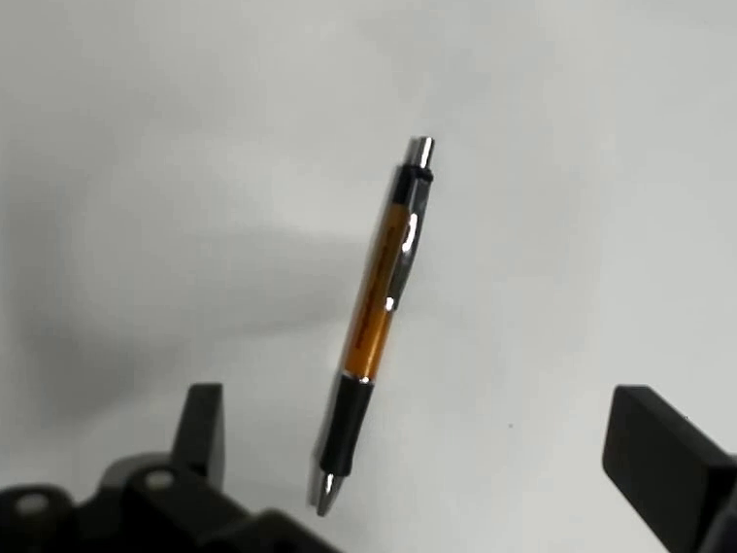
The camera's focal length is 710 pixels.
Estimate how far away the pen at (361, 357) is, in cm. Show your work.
Physical size ≈ 14.0 cm
Edge pixels: (316, 509), (428, 137)
Size in the image = √((428 - 316)² + (509 - 137)²) = 388 px
Depth = focal length × physical size / size in the image = 710 × 14.0 / 388 = 25.6 cm
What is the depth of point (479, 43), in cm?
24.4
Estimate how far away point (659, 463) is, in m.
0.137
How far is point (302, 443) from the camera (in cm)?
26.3
